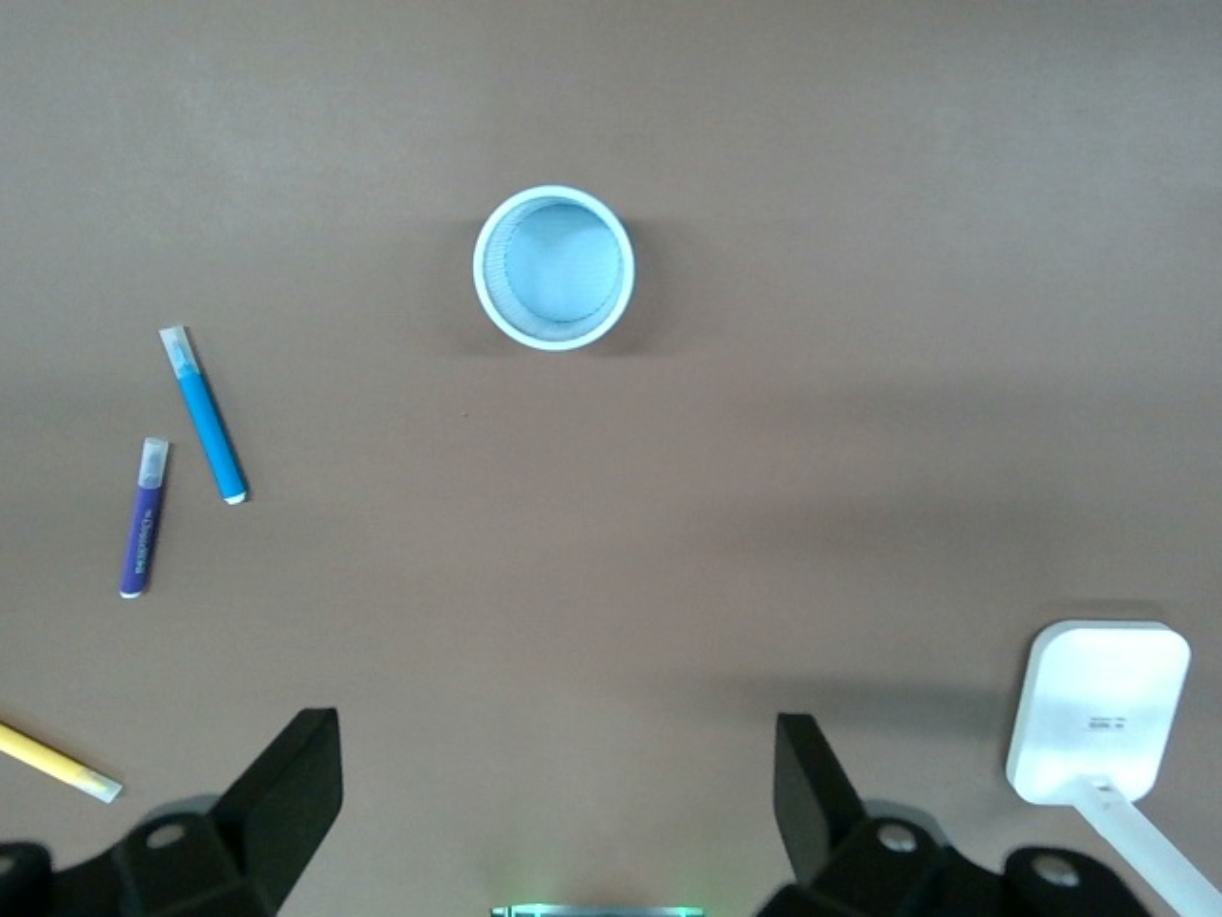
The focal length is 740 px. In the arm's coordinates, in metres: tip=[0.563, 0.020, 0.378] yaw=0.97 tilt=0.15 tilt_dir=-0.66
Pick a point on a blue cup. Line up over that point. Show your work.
Blue cup: at (556, 268)
Going straight down, the gripper lands at: (599, 402)
Offset right in the image ≈ -0.028 m
Offset up in the image ≈ 0.095 m
Image right, in the arm's axes = (cos(yaw), sin(yaw)) = (cos(0.97), sin(0.97)) = (0.565, 0.825)
Image up, in the arm's axes = (-sin(yaw), cos(yaw)) = (-0.825, 0.565)
Move = offset right × image right + offset up × image up = -0.028 × (0.565, 0.825) + 0.095 × (-0.825, 0.565) = (-0.094, 0.031) m
Target = tip + move = (0.563, 0.020) + (-0.094, 0.031) = (0.469, 0.051) m
Distance to move = √((-0.094)² + 0.031²) = 0.099 m
Lined up to begin with (within 0.02 m)? 0.099 ≥ 0.02, so no
